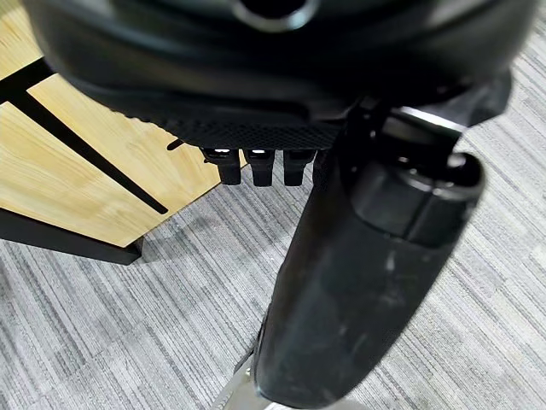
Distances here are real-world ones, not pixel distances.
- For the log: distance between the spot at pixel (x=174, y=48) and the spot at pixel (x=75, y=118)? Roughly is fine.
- 305 millimeters.
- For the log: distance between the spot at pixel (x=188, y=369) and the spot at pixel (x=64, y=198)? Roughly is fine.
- 423 millimeters.
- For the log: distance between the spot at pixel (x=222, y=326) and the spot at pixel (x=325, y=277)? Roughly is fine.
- 594 millimeters.
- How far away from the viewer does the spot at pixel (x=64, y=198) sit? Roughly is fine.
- 340 millimeters.
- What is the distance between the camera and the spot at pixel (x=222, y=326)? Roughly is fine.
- 585 millimeters.
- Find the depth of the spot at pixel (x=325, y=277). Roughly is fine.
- 63 millimeters.
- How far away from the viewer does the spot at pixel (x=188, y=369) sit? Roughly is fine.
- 559 millimeters.
